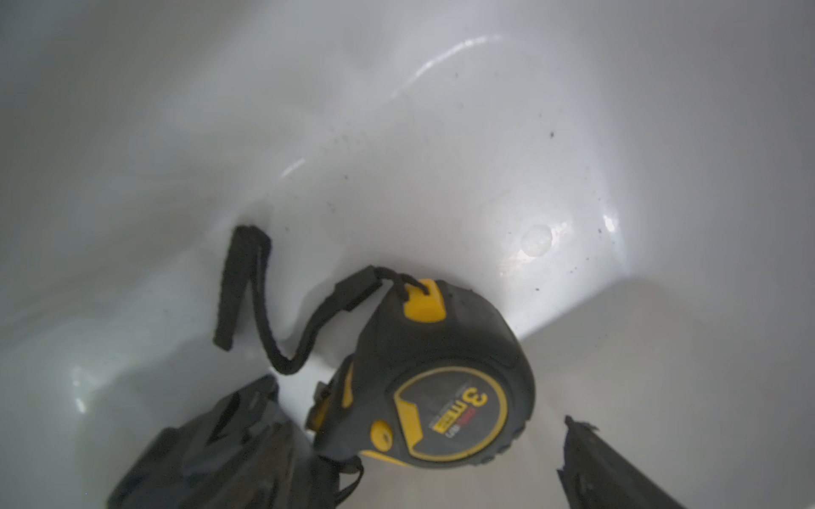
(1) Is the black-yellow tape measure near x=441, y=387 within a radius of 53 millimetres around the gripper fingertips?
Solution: yes
